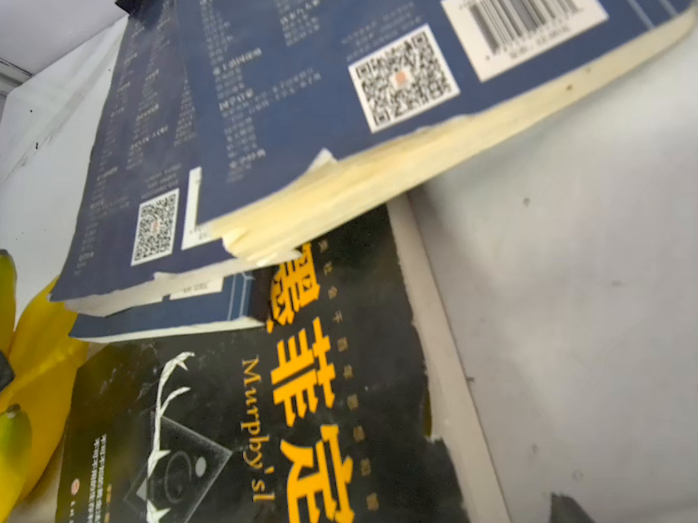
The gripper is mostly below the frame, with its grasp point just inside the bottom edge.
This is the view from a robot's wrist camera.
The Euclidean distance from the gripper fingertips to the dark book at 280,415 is 2.0 inches.
